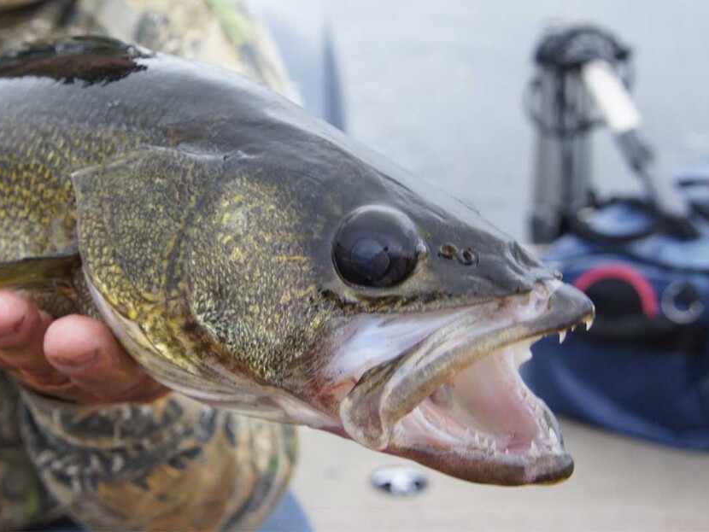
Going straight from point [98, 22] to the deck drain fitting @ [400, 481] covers 73.1cm.
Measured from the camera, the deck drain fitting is 155.1cm away.
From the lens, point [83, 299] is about 74.9cm away.
